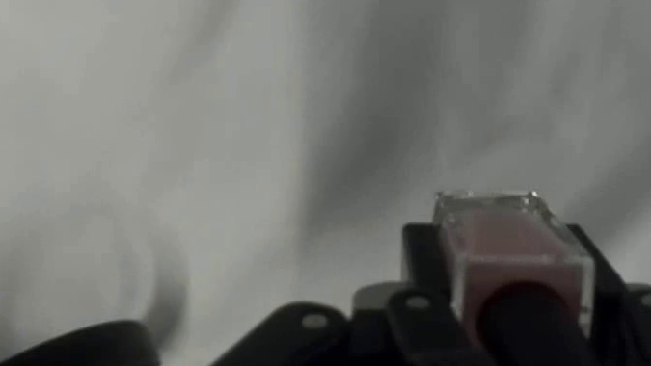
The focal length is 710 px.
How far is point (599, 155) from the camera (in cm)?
23.8
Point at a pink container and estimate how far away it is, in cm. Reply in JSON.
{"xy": [512, 246], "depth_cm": 14.6}
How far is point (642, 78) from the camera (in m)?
0.231
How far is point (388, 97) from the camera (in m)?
0.229
